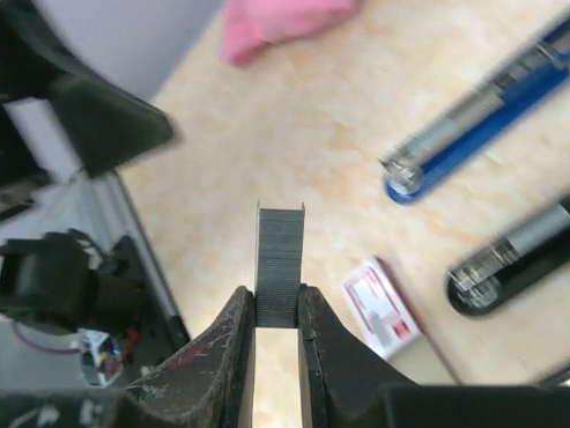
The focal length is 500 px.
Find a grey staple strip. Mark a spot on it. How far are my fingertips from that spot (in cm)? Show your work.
Where the fingertips would meet: at (281, 294), depth ~ 14.9 cm
Grey staple strip: at (279, 222), depth ~ 13.3 cm
Ahead = object depth - fingertip depth = 13.3 - 14.9 = -1.6 cm
Right of the fingertips ~ 0.0 cm
Down from the fingertips ~ -2.1 cm
Straight-line distance = sqrt(ahead**2 + right**2 + down**2) = sqrt((-1.6)**2 + 0.0**2 + (-2.1)**2) = 2.6 cm
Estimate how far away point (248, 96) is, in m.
0.565
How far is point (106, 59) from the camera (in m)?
0.679
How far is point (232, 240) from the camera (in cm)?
50.5
